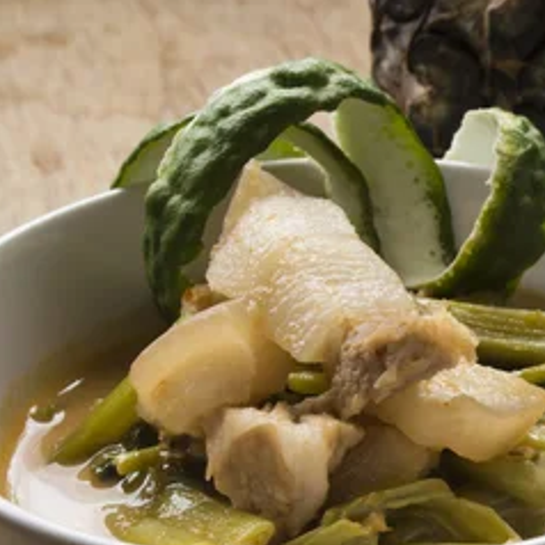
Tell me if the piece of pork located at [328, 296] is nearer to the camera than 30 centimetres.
no
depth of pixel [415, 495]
I'd say 42.3 centimetres.
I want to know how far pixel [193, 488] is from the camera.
About 43.5 centimetres from the camera.
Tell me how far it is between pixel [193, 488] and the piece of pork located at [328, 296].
That's roughly 4.1 centimetres.
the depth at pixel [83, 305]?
Close to 48.4 centimetres.
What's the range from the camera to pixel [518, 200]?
The depth is 47.5 centimetres.
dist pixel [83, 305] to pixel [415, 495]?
I'd say 9.8 centimetres.
